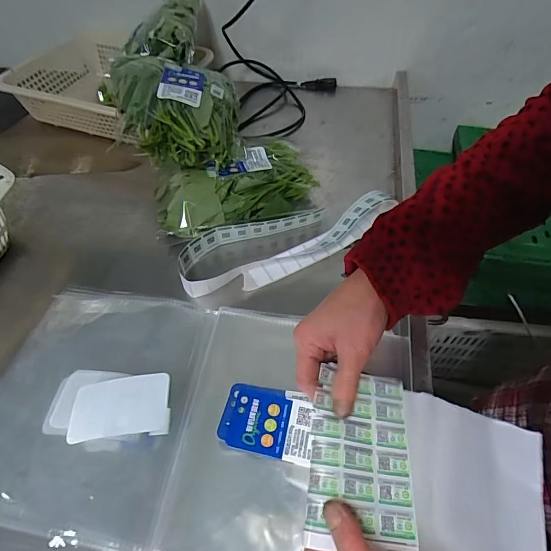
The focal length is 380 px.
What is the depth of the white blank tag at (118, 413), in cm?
38.0
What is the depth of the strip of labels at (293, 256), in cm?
53.1
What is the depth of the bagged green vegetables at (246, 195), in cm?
58.7
